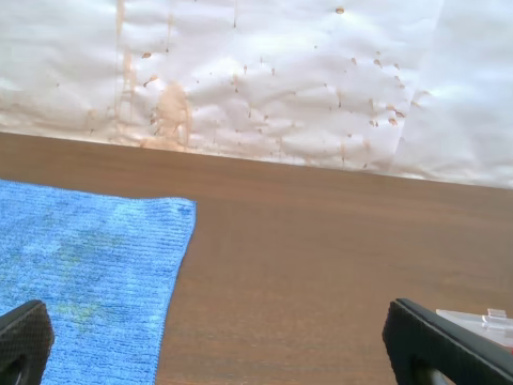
1. Along the approach vector, what's the offset from the TCP to the cloth located at (73, 249)? No need to be exact. Write numbers in words.
two hundred twenty-four millimetres
2. How much do the fingers need to go left or right to get in line with the cloth located at (73, 249)? No need to be exact. Write numbers in words.
one hundred sixty-one millimetres to the left
